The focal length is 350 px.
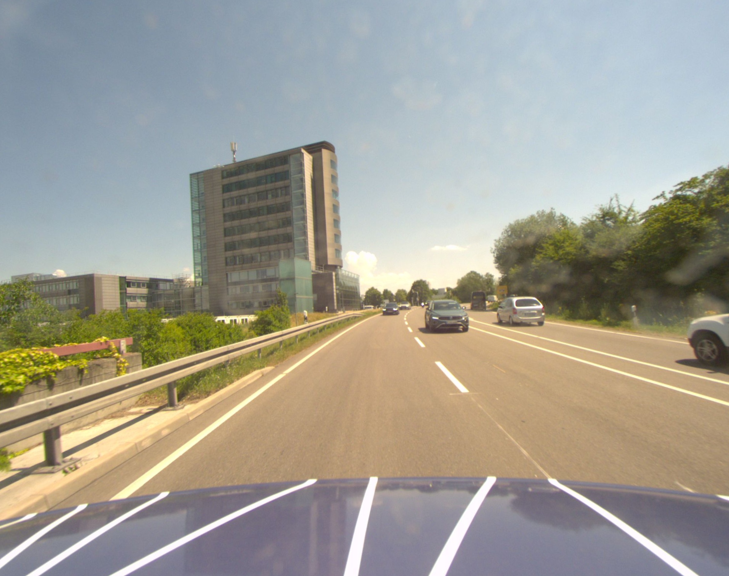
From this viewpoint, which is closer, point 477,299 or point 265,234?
point 477,299

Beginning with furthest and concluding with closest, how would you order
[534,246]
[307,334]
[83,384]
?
[534,246]
[307,334]
[83,384]

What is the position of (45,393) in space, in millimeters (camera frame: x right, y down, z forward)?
(-3890, 1306, 4333)

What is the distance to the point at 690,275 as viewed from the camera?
1604 centimetres

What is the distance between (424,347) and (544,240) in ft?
115

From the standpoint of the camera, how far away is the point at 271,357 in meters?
10.8

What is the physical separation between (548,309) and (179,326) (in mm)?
24771

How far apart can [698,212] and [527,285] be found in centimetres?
3285

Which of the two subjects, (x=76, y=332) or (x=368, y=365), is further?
(x=76, y=332)

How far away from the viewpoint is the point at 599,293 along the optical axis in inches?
1038

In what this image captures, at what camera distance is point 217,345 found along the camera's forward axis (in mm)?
27848

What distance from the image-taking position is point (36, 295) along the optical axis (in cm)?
1495

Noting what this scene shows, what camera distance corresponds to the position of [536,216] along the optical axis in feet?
144

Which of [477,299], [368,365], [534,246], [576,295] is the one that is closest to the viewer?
[368,365]

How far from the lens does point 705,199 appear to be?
16.2 m

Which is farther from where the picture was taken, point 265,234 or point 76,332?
point 265,234

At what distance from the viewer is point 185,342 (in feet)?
82.3

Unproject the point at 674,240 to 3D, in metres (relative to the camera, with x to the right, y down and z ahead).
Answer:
(13.92, -2.10, 15.25)

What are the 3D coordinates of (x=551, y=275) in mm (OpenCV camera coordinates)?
(17861, -1116, 32567)

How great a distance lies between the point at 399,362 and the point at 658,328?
11748 millimetres

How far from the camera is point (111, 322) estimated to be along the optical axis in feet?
62.5

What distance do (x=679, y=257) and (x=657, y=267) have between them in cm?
288

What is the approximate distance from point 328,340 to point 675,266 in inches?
707
